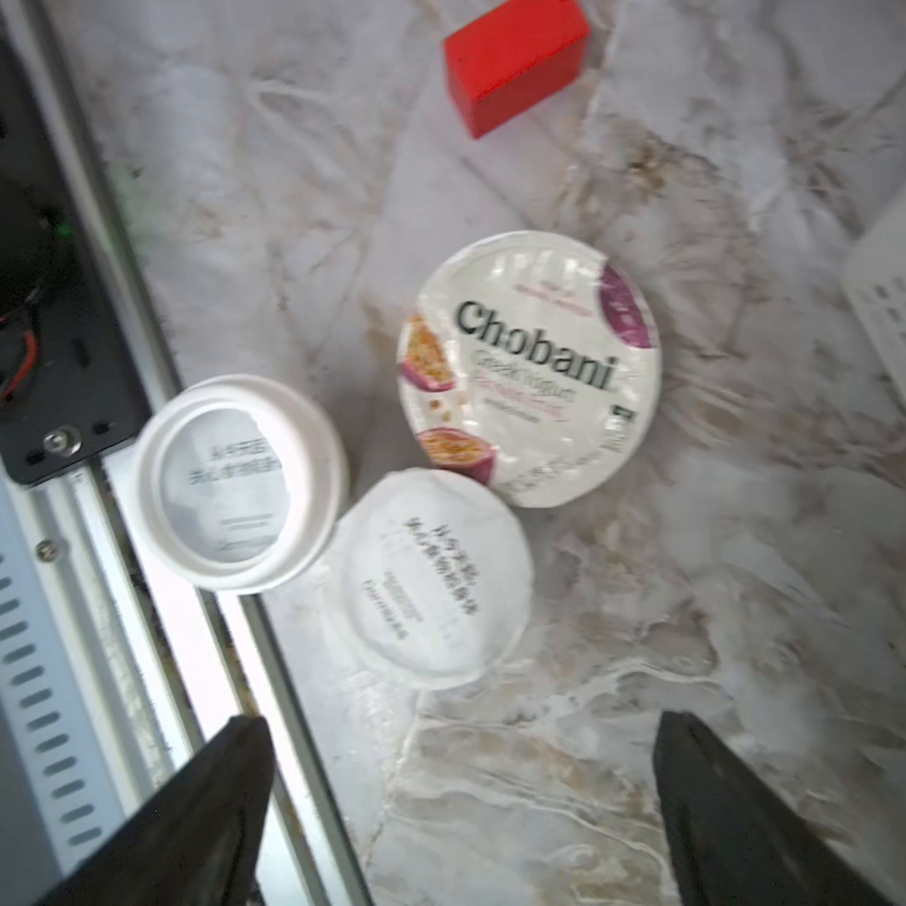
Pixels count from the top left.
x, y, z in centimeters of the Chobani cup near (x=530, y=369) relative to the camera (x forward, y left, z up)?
[19.2, -2.5, 2.9]
